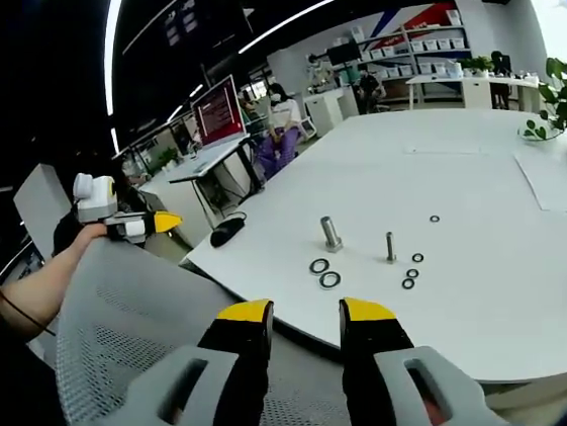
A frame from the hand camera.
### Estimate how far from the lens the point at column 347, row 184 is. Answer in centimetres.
55.4 centimetres

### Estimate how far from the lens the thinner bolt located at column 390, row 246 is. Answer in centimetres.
28.5 centimetres

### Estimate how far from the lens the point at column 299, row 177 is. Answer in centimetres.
71.5 centimetres

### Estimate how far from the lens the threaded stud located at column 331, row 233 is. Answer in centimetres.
36.1 centimetres

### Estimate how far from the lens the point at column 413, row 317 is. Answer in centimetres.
21.7 centimetres

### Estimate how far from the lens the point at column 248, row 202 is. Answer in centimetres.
71.3 centimetres

